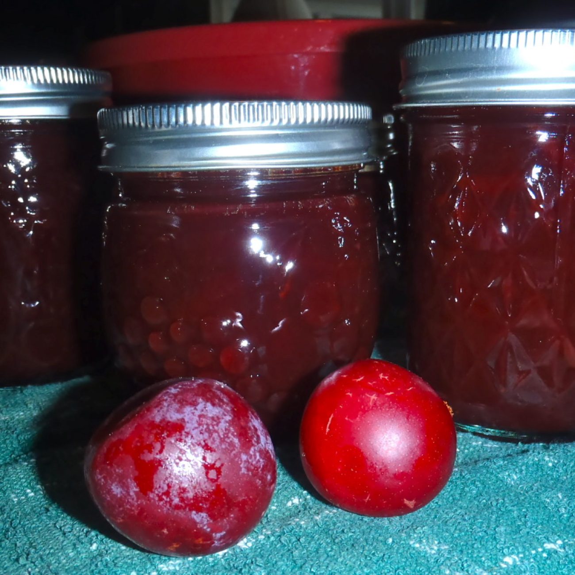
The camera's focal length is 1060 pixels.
### What would you say the width of the glass mason jar at (239, 247) is in cm? A rough figure will do.
Width-wise, the glass mason jar at (239, 247) comes in at 8 centimetres.

### How far would I have to move to get from the mason jar lid at (233, 136) to the red plastic lid at (261, 59) in a straight line in cm? A rough figure will do.
The real-world distance between the mason jar lid at (233, 136) and the red plastic lid at (261, 59) is approximately 9 centimetres.

### Which is farther out, the glass mason jar at (239, 247) or the red plastic lid at (261, 59)?
Of the pair the glass mason jar at (239, 247) and the red plastic lid at (261, 59), the one farther out is the red plastic lid.

### What is the longest dimension of the mason jar lid at (233, 136) in cm? A rough figure will do.
Based on the photo, the length of the mason jar lid at (233, 136) is estimated at 7 centimetres.

